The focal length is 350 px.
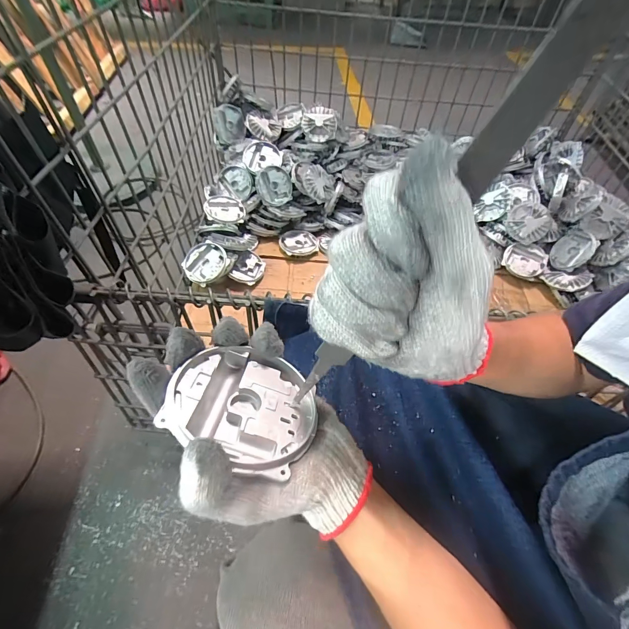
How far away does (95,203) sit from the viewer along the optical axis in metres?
0.56

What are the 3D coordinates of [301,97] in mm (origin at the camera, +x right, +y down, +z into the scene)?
(-44, -751, 1223)

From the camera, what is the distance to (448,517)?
0.34 metres

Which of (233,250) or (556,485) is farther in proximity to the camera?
(233,250)

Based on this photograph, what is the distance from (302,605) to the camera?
0.860 feet

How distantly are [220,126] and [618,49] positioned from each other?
118.1 cm

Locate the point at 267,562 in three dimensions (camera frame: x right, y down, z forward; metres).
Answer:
(-0.039, 0.202, 0.285)

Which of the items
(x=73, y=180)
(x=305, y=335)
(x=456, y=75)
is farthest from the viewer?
(x=456, y=75)

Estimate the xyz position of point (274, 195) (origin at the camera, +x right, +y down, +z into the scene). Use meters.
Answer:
(-0.118, -0.345, 1.026)

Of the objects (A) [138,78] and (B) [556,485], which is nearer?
(B) [556,485]

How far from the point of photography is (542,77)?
0.15 m

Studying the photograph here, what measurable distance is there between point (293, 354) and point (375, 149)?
0.97m

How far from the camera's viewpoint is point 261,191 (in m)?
1.02

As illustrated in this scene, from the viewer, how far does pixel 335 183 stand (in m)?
1.10

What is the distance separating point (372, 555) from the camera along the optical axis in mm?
254

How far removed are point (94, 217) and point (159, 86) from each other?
0.38 metres

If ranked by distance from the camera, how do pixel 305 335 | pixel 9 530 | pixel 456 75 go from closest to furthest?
pixel 305 335, pixel 9 530, pixel 456 75

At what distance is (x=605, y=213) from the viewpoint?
0.89 m

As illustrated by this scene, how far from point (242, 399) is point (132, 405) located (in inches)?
19.41

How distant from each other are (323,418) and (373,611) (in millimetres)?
153

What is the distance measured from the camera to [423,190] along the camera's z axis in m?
0.15

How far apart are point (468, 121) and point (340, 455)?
48.35 inches

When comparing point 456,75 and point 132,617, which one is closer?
point 132,617
